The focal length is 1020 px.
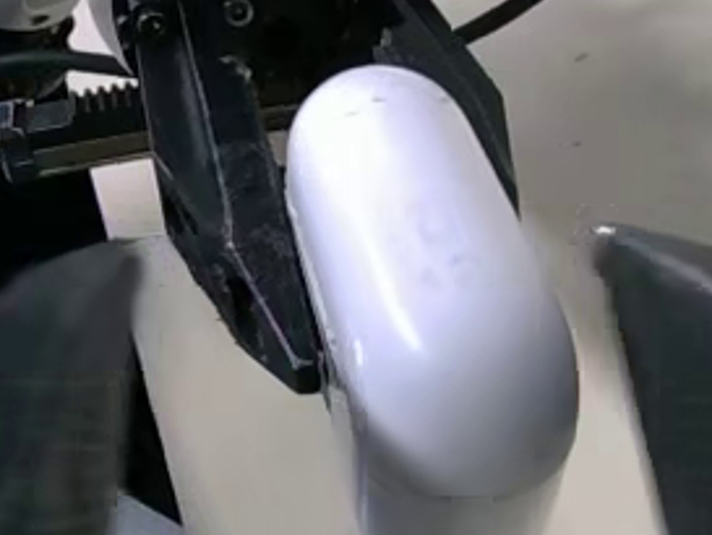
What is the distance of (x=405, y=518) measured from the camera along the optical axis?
9.1 centimetres

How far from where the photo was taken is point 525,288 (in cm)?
9.0

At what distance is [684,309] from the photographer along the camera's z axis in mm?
83

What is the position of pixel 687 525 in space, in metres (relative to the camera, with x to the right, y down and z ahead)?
(0.026, 0.021, 0.085)

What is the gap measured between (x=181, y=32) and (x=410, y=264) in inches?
3.69

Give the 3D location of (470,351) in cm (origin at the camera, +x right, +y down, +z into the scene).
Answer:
(0.9, 0.7, 8.6)

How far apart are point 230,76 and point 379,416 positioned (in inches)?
3.36

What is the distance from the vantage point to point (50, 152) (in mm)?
205

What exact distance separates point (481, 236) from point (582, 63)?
212 millimetres

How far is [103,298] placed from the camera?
0.083 meters

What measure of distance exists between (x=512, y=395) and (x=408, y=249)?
0.015 m

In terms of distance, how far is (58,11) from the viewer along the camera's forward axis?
1.012 ft

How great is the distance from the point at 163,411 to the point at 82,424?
0.854ft

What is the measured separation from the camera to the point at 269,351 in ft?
0.364

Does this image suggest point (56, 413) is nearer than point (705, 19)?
Yes

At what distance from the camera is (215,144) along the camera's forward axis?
146 mm

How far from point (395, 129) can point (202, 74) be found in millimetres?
65

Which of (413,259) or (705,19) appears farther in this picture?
(705,19)

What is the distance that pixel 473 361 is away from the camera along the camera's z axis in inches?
3.37

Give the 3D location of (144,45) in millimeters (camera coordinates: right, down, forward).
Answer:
(-36, -38, 170)
